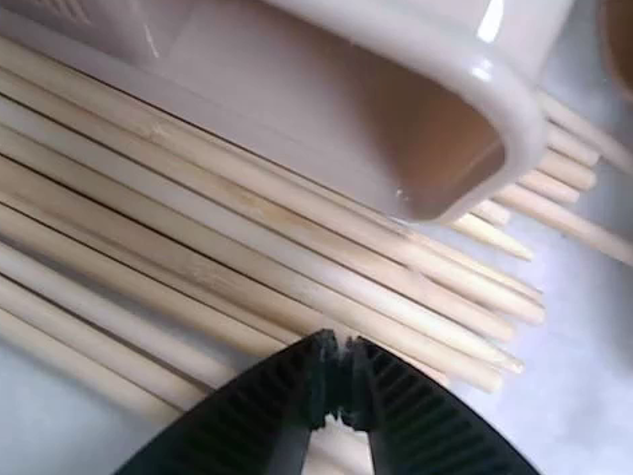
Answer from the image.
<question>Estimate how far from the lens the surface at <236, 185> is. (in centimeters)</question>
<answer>15.8 cm</answer>
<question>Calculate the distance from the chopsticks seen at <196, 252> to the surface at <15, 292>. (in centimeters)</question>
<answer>4.3 cm</answer>
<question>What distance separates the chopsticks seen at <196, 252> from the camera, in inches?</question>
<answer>6.2 in</answer>
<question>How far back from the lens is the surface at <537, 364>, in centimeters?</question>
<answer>15.9 cm</answer>
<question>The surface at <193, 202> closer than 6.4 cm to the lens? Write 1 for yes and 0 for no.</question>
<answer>0</answer>
